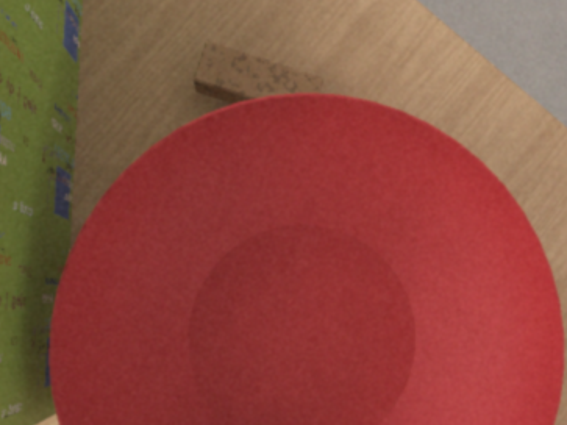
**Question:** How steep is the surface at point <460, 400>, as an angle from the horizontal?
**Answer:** 37 degrees.

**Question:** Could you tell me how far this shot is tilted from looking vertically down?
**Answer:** 10 degrees.

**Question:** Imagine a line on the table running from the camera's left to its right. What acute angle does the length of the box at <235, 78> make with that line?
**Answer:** 17 degrees.

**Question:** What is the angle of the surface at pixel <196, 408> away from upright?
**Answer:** 61 degrees.

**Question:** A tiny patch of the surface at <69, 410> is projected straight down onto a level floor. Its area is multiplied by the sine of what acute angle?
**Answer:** 7 degrees.

